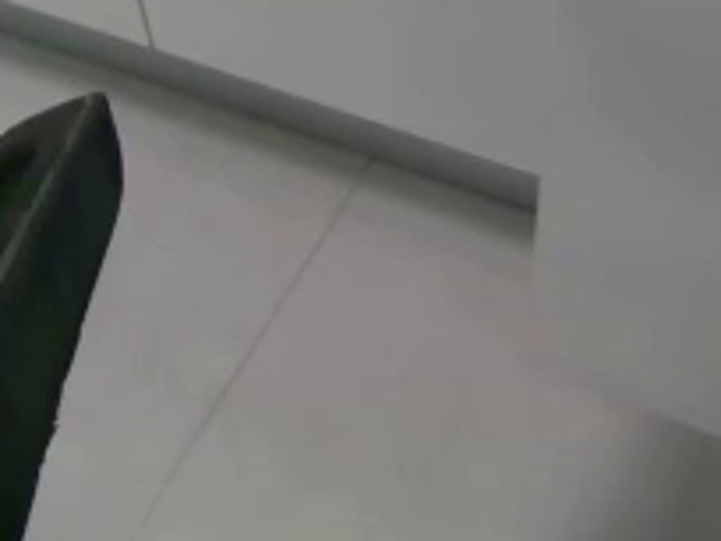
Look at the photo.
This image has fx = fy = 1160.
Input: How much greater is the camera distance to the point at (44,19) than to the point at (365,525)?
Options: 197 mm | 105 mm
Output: 197 mm
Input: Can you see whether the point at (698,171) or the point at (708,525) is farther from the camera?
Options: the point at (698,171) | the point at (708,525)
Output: the point at (708,525)
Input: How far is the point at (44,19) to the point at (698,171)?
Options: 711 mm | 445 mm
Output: 711 mm
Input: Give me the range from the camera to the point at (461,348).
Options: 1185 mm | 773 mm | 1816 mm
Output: 773 mm
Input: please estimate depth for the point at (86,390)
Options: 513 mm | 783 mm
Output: 783 mm
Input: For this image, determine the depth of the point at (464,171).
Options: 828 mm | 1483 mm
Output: 828 mm
